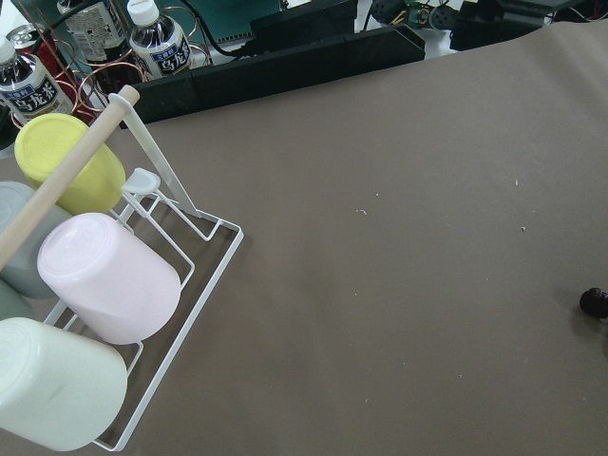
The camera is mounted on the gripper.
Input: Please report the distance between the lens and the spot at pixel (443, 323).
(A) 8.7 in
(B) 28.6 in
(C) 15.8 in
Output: C
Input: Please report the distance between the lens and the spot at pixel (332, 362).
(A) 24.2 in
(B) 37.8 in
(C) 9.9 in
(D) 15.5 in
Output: D
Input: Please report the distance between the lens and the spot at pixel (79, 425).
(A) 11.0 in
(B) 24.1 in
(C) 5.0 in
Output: A
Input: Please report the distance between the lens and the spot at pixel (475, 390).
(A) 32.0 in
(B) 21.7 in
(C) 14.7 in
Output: C
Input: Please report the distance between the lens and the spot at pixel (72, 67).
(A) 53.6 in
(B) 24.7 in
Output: B
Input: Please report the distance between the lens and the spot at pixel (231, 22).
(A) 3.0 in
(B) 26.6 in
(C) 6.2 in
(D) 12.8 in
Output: B
